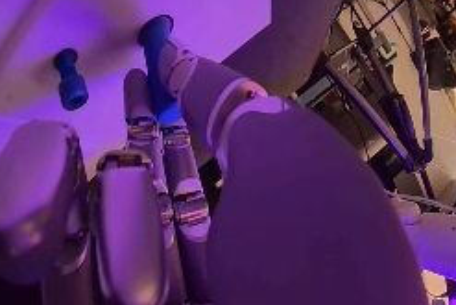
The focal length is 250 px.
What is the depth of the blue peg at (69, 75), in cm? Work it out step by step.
Real size ≈ 2.4 cm
Opposite edges: (65, 48), (76, 110)
Size in the image = √((76 − 65)² + (110 − 48)²) = 63 px
Depth = focal length × real size ÷ size in the image = 250 × 2.4 ÷ 63 = 9.5 cm
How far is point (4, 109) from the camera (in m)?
0.09
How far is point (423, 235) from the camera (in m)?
0.35
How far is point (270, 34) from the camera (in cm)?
25.1
